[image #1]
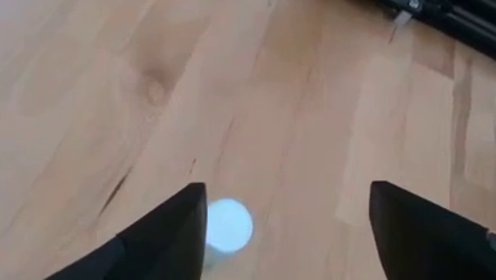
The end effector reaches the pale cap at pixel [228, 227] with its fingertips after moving 2.6 cm to the left, 6.2 cm down and 8.0 cm forward.
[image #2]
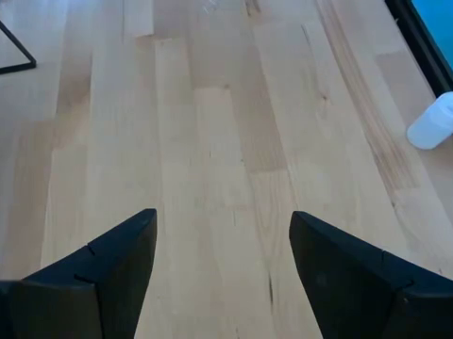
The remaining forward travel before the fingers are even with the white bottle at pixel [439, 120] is 19.4 cm.
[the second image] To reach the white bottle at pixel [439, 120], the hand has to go right.
